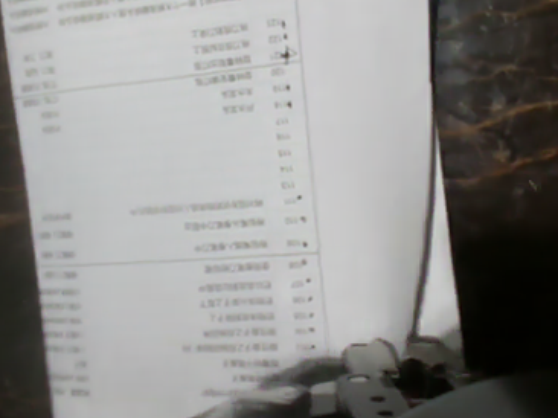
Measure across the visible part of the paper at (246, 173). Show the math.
Real size ≈ 14.2 cm
Opposite edges: (29, 202), (430, 150)
Apparent size = sqrt((430 - 29)^2 + (202 - 150)^2) = 404 px
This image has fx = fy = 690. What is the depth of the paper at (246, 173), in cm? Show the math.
Distance = focal length * real size / apparent size = 690 * 14.2 / 404 = 24.3 cm
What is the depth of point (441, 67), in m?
0.22
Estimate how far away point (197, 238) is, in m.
0.23
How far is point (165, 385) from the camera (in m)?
0.24
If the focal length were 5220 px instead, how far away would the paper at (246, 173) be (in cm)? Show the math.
Distance = focal length * real size / apparent size = 5220 * 14.2 / 404 = 183.5 cm
